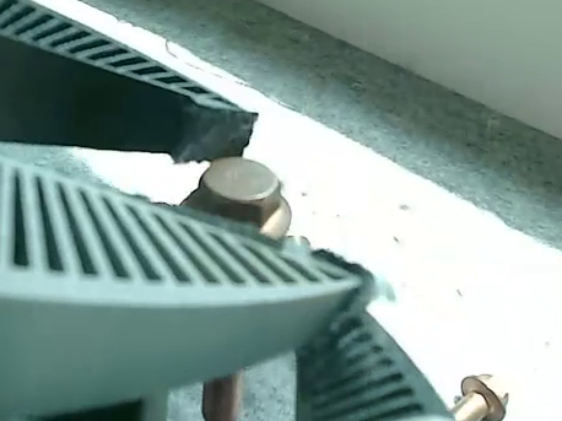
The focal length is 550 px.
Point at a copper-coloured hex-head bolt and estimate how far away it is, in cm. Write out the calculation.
Pixel: (485, 397)
Endpoints: (458, 401), (507, 401)
Size in pixels = 507 - 458 = 49 px
Actual size: about 1.9 cm
Distance = focal length * actual size / size in pixels = 550 * 1.9 / 49 = 21.3 cm
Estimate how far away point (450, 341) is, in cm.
26.3
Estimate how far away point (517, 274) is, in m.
0.308
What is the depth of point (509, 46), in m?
0.432
